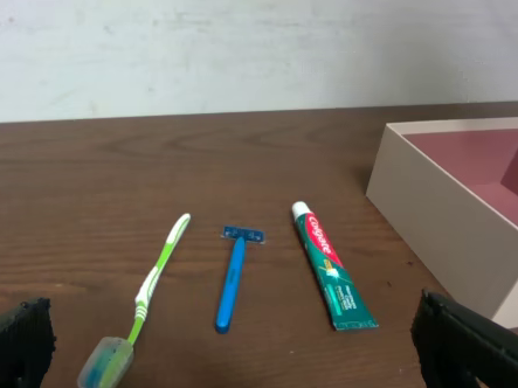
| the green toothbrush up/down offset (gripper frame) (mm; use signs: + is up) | -142 |
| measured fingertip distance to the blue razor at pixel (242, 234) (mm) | 271 |
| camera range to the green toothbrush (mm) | 247 |
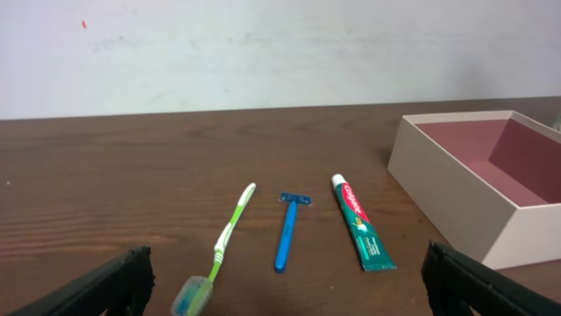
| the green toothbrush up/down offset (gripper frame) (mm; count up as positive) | -142 |
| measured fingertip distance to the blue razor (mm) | 271 |
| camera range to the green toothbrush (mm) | 243 |
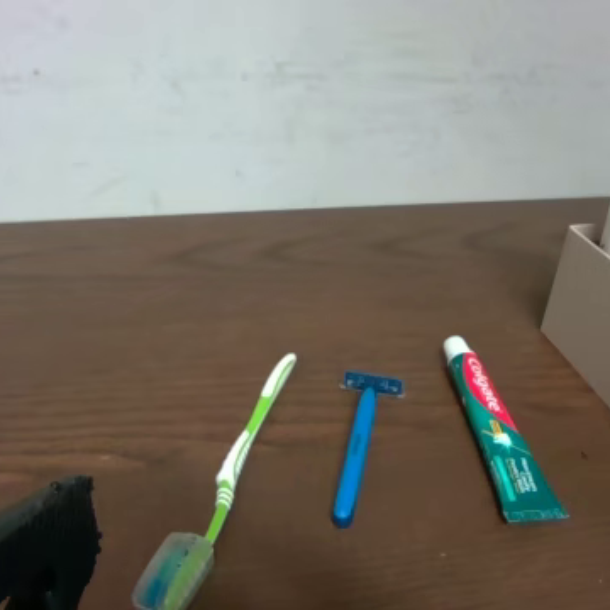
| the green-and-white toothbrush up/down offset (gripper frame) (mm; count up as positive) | -141 |
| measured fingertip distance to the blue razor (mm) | 271 |
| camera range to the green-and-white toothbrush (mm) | 247 |
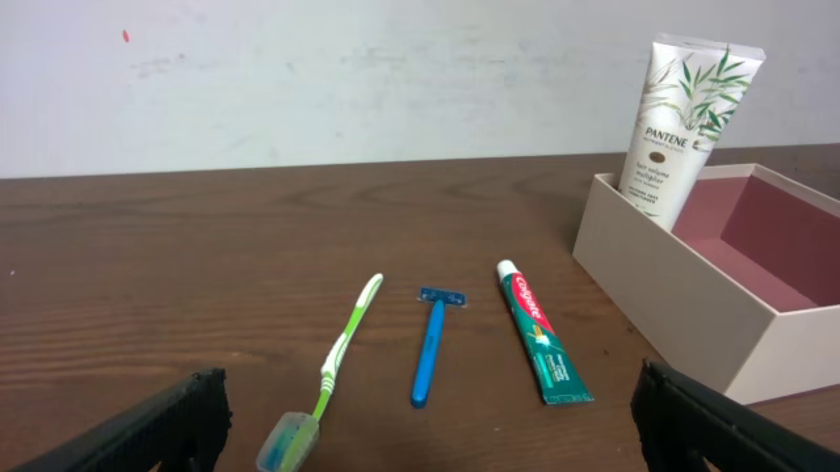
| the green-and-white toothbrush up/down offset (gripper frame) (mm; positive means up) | -141 |
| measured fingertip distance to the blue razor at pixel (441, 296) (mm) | 271 |
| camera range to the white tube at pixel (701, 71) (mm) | 293 |
